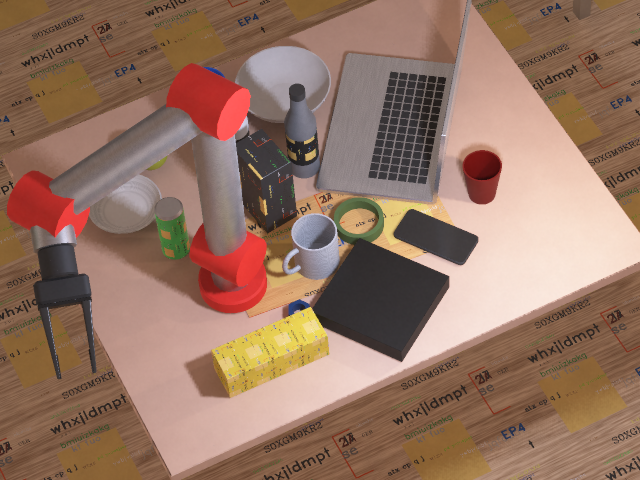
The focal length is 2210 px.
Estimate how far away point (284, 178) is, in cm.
406.1
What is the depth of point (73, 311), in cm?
514.5
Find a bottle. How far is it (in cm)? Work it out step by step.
Position in the image: (301, 135)
Endpoints: (285, 132), (316, 129)
Apparent size = sqrt((316 - 285)^2 + (132 - 129)^2) = 31 px
Physical size ≈ 5.8 cm
Distance from the camera = focal length * physical size / apparent size = 2210 * 5.8 / 31 = 413.5 cm
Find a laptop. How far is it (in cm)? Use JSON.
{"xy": [391, 126], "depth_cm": 427.1}
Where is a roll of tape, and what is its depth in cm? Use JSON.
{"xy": [359, 205], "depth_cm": 416.9}
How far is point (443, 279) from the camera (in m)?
4.030
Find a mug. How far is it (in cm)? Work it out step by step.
Position in the image: (313, 247)
Endpoints: (307, 277), (320, 214)
Apparent size = sqrt((320 - 307)^2 + (277 - 214)^2) = 64 px
Physical size ≈ 11.8 cm
Distance from the camera = focal length * physical size / apparent size = 2210 * 11.8 / 64 = 407.5 cm
